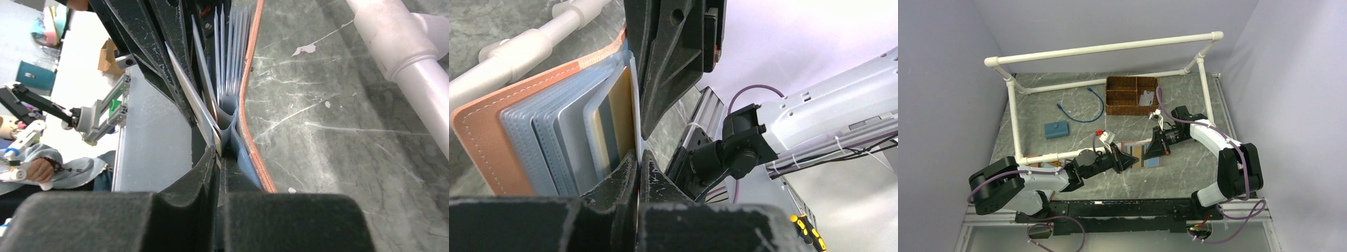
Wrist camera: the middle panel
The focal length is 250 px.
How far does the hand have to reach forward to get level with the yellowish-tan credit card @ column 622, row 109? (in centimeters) 1.8 cm
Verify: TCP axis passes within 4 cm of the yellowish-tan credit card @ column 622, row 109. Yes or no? Yes
